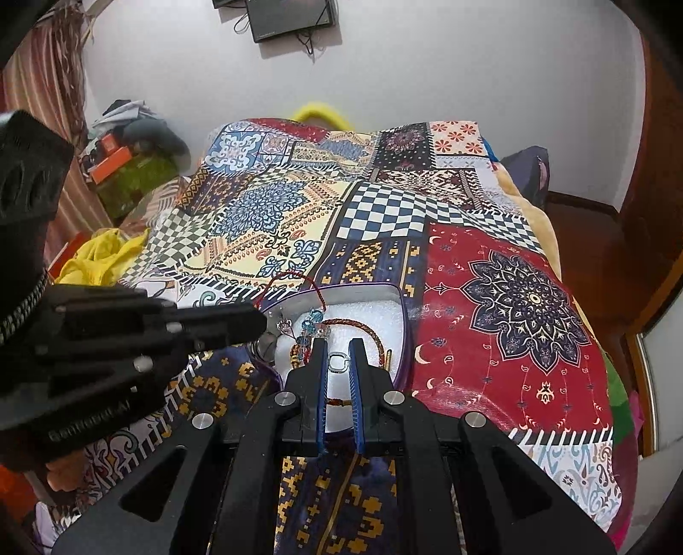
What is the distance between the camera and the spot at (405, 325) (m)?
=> 0.137m
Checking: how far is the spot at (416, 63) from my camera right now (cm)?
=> 86.7cm
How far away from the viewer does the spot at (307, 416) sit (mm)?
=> 73mm
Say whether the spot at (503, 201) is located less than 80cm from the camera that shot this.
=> yes
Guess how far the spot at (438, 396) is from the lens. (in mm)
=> 131mm
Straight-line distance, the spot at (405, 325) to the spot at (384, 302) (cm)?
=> 3.0cm
